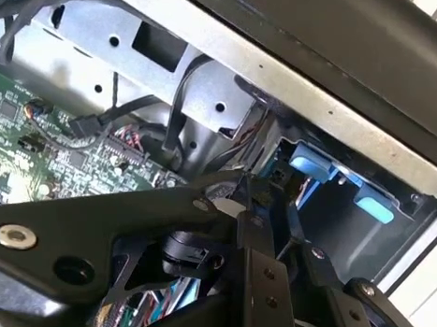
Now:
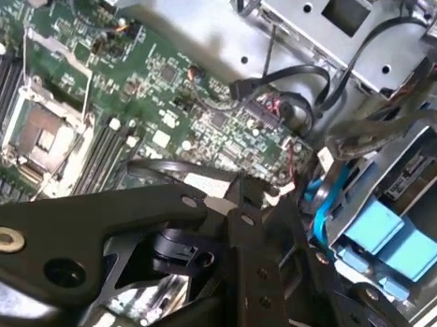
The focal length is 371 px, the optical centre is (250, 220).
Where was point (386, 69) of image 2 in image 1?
[220, 107]
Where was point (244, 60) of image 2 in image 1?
[98, 88]
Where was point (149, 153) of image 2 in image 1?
[5, 200]
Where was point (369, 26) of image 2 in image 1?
[186, 61]
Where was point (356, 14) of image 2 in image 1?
[176, 46]
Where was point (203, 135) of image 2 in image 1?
[64, 176]
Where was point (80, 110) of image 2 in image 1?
out of view
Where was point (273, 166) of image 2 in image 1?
hidden
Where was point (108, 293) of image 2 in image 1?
on the gripper
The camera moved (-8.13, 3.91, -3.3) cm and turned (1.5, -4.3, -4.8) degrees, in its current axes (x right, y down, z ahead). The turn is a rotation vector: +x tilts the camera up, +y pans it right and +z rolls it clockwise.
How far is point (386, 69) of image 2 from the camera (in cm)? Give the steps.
Match in image 1: (220, 107)
Lens distortion: small
Without the rotation = (220, 107) rotated by (-1.5, 4.3, 4.8) degrees = (257, 117)
Shift in x = 257 - 386 = -129 px
Pixels from centre = 257 - 250 = 7 px
Depth = (focal length * move right - pixels from centre * move ahead) / shift = (371 * (-8.13) - 7 * (-3.3)) / (-129) = (-3016.23 - (-23.1)) / (-129) = -2993.13 / (-129) = 23.2 cm
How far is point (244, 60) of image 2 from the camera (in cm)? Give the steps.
Match in image 1: (98, 88)
Lens distortion: small
Without the rotation = (98, 88) rotated by (-1.5, 4.3, 4.8) degrees = (141, 91)
Shift in x = 141 - 244 = -103 px
Pixels from centre = 141 - 250 = -109 px
Depth = (focal length * move right - pixels from centre * move ahead) / shift = (371 * (-8.13) - (-109) * (-3.3)) / (-103) = (-3016.23 - 359.7) / (-103) = -3375.93 / (-103) = 32.8 cm
